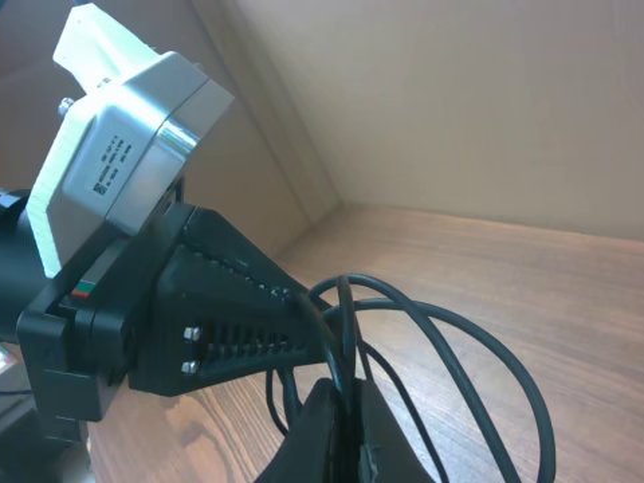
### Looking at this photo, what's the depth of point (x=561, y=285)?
Around 0.610 metres.

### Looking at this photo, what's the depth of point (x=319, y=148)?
Around 1.128 metres.

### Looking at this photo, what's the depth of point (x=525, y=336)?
Around 0.571 metres.

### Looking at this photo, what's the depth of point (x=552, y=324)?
Around 0.565 metres.

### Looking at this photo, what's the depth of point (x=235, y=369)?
Around 0.182 metres.

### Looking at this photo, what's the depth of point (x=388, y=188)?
Around 1.017 metres.

